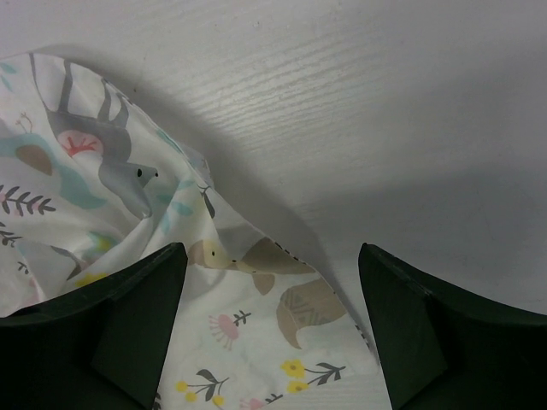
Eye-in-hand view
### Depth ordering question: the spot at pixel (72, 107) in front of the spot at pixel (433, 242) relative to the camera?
No

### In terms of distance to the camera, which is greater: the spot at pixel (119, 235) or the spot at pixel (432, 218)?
spot at pixel (119, 235)

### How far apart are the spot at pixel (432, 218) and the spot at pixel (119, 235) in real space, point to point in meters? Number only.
0.156

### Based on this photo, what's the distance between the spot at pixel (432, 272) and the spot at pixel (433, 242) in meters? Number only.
0.015

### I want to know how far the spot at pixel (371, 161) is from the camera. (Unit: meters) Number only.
0.150

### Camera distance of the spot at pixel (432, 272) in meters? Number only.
0.155

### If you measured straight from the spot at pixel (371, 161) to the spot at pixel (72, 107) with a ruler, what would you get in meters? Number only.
0.159

